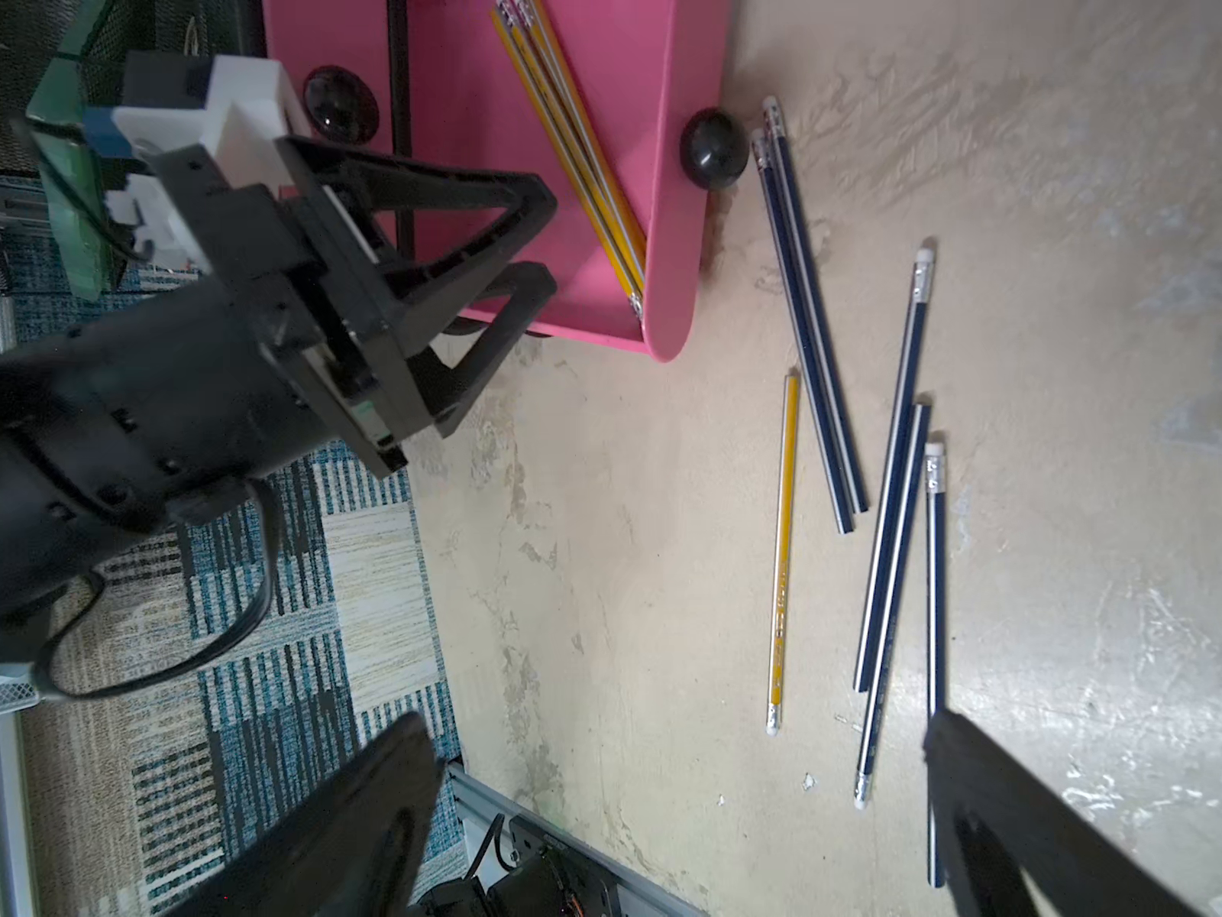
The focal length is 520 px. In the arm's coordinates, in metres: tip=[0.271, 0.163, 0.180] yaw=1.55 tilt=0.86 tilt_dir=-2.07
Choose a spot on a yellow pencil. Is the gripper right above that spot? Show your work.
Yellow pencil: pixel (791, 380)
Going straight down, the gripper lands at: (979, 555)
Error right in the picture ≈ -0.088 m
Error up in the picture ≈ 0.068 m
Picture right, in the arm's axes = (cos(yaw), sin(yaw)) = (cos(1.55), sin(1.55)) = (0.021, 1.000)
Picture up, in the arm's axes = (-sin(yaw), cos(yaw)) = (-1.000, 0.021)
Move = error right × picture right + error up × picture up = -0.088 × (0.021, 1.000) + 0.068 × (-1.000, 0.021) = (-0.070, -0.087) m
New position = tip + move = (0.271, 0.163) + (-0.070, -0.087) = (0.201, 0.076) m
Distance to move = √((-0.070)² + (-0.087)²) = 0.112 m
Lined up (within 0.02 m)? 0.112 ≥ 0.02, so no
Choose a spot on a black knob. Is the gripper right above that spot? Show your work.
Black knob: pixel (715, 141)
Going straight down, the gripper lands at: (979, 555)
Error right in the picture ≈ -0.094 m
Error up in the picture ≈ 0.161 m
Picture right, in the arm's axes = (cos(yaw), sin(yaw)) = (cos(1.55), sin(1.55)) = (0.021, 1.000)
Picture up, in the arm's axes = (-sin(yaw), cos(yaw)) = (-1.000, 0.021)
Move = error right × picture right + error up × picture up = -0.094 × (0.021, 1.000) + 0.161 × (-1.000, 0.021) = (-0.163, -0.091) m
New position = tip + move = (0.271, 0.163) + (-0.163, -0.091) = (0.108, 0.072) m
Distance to move = √((-0.163)² + (-0.091)²) = 0.187 m
Lined up (within 0.02 m)? 0.187 ≥ 0.02, so no
